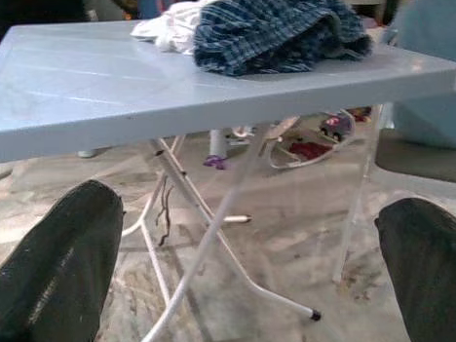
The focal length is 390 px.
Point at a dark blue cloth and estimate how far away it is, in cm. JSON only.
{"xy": [277, 27], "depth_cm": 59.8}
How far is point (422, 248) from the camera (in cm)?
8.4
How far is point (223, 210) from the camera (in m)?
0.850
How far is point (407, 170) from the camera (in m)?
1.106
